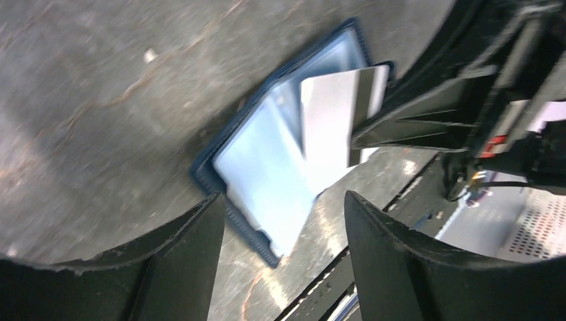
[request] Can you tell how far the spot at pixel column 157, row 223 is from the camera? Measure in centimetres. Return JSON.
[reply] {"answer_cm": 16.0}
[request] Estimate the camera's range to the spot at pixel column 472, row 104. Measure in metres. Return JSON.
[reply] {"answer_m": 0.187}
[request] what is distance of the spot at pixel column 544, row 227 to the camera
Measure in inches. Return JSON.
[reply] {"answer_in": 25.0}
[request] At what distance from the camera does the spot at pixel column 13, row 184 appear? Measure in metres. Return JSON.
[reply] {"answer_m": 0.119}
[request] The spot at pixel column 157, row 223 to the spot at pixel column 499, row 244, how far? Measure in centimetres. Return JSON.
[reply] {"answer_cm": 73.2}
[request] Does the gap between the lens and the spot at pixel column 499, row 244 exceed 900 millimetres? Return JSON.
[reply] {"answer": false}
